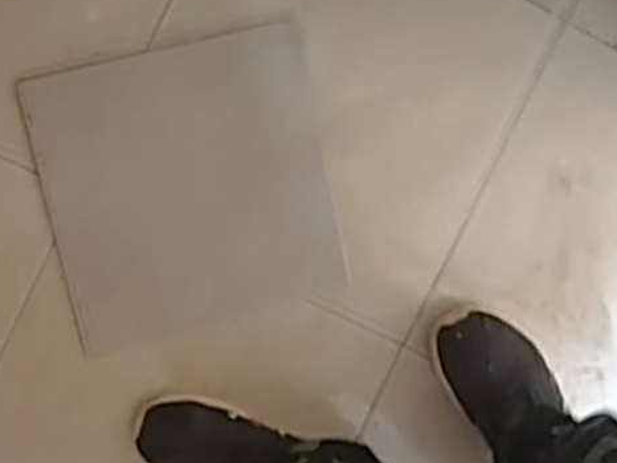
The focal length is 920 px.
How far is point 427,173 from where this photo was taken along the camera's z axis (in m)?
1.128

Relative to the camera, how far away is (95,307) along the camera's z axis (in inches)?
40.98

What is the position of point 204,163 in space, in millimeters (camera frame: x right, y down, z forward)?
(-121, -79, 1055)

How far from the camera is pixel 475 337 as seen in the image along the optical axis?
1.110m

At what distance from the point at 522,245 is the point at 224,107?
41.3cm

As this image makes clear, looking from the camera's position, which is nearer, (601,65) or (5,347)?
(5,347)

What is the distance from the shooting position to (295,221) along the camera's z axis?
109.3 cm

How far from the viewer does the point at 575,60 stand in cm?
114.6

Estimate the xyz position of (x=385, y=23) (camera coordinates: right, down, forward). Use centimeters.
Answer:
(8.9, -24.3, 107.6)

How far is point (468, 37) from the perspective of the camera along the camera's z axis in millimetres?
1110

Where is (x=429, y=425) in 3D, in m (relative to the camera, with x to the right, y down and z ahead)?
(0.152, 0.248, 1.219)

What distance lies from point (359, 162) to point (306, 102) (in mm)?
98

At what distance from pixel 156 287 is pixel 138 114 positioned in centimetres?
20.4

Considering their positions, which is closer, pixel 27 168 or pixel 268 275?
pixel 27 168

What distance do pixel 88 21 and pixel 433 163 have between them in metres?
0.443

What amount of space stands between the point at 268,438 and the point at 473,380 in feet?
0.854

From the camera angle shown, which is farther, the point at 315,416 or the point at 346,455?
the point at 315,416

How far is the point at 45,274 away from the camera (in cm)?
102.4

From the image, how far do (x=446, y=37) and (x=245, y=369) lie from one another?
462mm

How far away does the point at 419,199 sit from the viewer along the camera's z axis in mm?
1131

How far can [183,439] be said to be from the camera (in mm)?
1036
